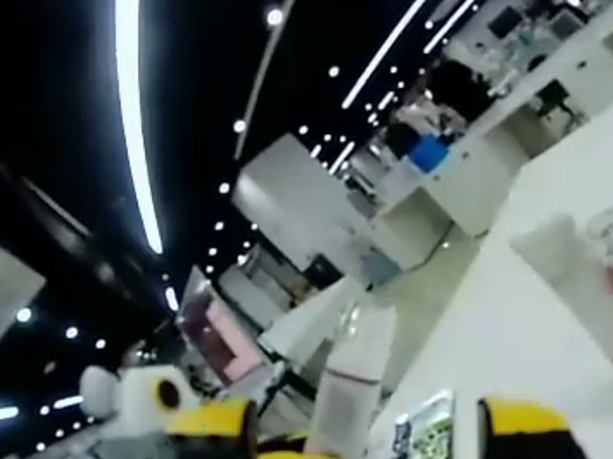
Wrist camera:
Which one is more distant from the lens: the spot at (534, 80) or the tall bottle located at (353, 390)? the spot at (534, 80)
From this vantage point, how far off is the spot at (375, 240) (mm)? 3930 mm
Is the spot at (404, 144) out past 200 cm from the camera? yes
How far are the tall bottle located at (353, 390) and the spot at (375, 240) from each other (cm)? 384 cm
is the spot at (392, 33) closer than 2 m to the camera no
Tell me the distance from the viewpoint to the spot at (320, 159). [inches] 215 in
